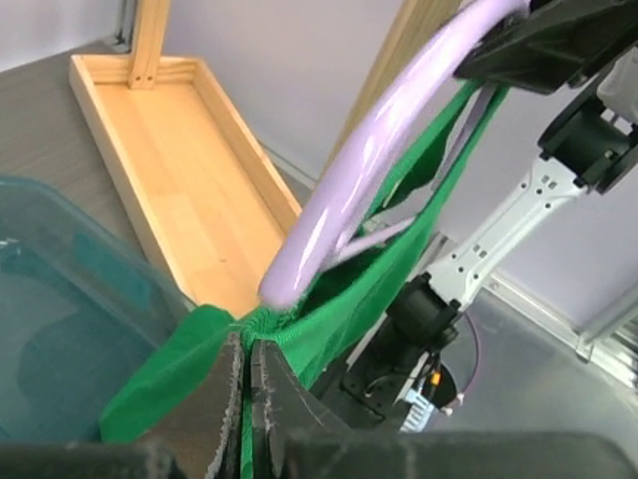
Need depth of the surface at (x=67, y=92) from the camera. In inches, please. Answer in a sentence.
Answer:
Looking through the camera, the surface at (x=67, y=92) is about 36.9 inches away.
Camera-to-surface at (x=134, y=207) range? In inches, please. Answer in a sentence.
Answer:
The camera depth at the surface at (x=134, y=207) is 30.6 inches.
Order the surface at (x=298, y=426) and the surface at (x=13, y=436) by distance to the camera: which is closest? Answer in a sentence.
Answer:
Of the surface at (x=298, y=426) and the surface at (x=13, y=436), the camera is closer to the surface at (x=298, y=426).
Work out how far the surface at (x=80, y=220) is from the camera's viewpoint. In inches, please. Answer in a sentence.
Answer:
The surface at (x=80, y=220) sits 26.0 inches from the camera.
Distance of the surface at (x=84, y=358) from the lens? In inches, please. Answer in a sentence.
Answer:
The surface at (x=84, y=358) has a depth from the camera of 24.7 inches.
